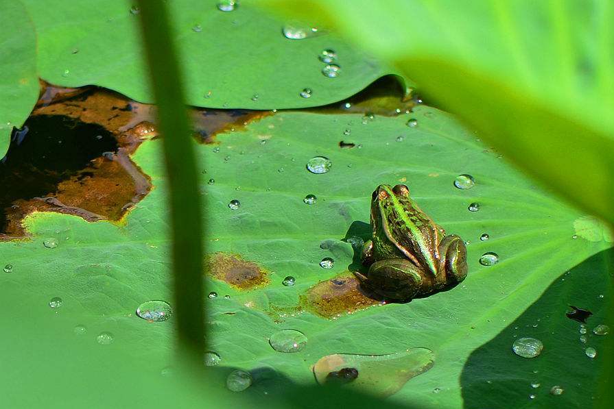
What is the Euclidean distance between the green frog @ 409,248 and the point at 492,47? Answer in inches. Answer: It's about 7.2 in.
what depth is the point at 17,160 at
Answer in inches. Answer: Around 18.3 in.
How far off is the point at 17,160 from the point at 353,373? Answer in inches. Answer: roughly 7.3 in
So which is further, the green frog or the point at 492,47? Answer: The green frog is further.
